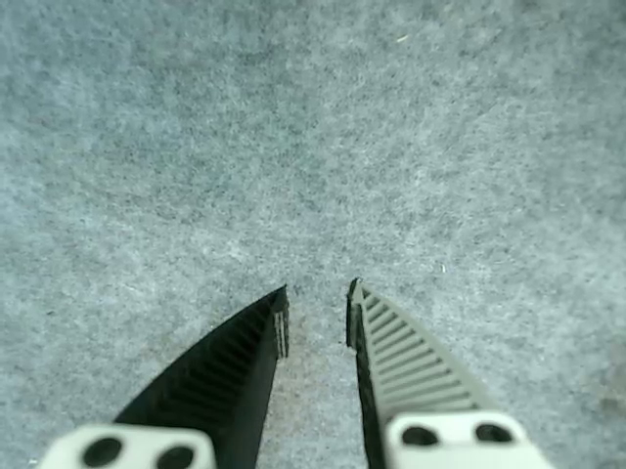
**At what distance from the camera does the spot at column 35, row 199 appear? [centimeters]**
That's 13.9 centimeters.

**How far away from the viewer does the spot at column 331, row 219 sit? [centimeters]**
Around 14.1 centimeters.

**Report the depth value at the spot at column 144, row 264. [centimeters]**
It's about 14.7 centimeters away.

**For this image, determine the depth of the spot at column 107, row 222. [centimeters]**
Close to 14.2 centimeters.

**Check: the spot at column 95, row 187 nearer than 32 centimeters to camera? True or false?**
True

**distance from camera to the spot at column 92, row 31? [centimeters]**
The camera is 12.1 centimeters from the spot at column 92, row 31.

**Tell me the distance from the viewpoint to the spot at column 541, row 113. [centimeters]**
It's 12.8 centimeters away.

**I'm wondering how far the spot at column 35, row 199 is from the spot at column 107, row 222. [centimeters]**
Looks like 2.2 centimeters.

